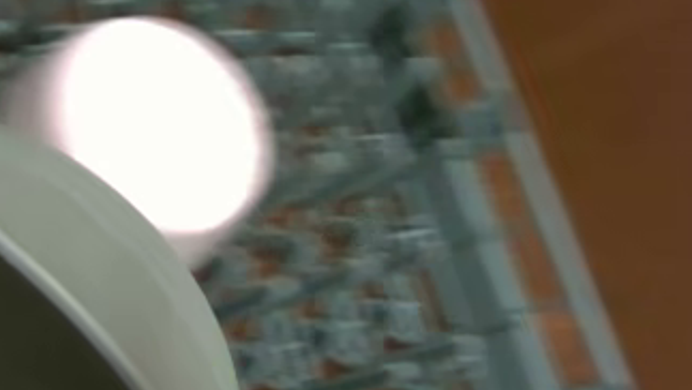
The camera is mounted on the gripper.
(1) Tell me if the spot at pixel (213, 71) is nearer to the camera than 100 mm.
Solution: no
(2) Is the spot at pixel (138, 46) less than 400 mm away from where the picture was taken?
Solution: yes
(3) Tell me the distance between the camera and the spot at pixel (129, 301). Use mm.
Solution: I'd estimate 80 mm.
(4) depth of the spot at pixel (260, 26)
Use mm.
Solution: It's about 445 mm away.
